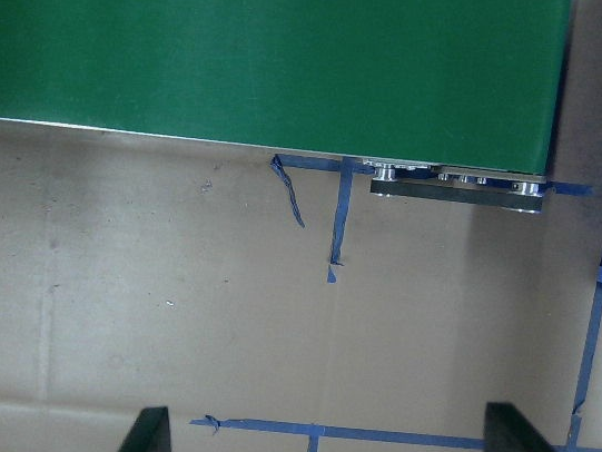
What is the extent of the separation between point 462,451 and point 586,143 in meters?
0.30

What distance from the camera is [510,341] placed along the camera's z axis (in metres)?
0.47

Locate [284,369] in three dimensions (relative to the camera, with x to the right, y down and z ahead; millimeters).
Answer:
(-15, 128, 462)

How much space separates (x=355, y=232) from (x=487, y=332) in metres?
0.15

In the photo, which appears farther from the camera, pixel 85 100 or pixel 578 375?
pixel 578 375

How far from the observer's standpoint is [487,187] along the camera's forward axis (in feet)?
1.28

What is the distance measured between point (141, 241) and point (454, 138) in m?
0.27

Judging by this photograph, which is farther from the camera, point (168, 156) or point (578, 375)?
point (578, 375)

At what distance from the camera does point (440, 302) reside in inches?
18.15

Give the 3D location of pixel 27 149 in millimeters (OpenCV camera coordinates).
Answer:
(-231, -64, 430)

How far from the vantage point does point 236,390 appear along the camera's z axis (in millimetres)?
463

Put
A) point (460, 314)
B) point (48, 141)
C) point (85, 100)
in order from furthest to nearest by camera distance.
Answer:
point (460, 314), point (48, 141), point (85, 100)

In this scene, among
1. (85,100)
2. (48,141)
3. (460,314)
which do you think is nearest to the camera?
(85,100)

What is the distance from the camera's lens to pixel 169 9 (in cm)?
35.7

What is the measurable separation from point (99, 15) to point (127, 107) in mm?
65

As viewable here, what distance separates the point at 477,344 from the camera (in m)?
0.47

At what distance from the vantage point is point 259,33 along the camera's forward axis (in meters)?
0.36

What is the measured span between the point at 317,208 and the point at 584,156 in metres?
0.23

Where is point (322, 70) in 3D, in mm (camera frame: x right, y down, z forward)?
(15, -109, 366)

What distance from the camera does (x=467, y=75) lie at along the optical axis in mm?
370

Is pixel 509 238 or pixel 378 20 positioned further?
pixel 509 238

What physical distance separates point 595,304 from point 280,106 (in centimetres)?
33.3

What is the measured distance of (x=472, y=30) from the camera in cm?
36.7
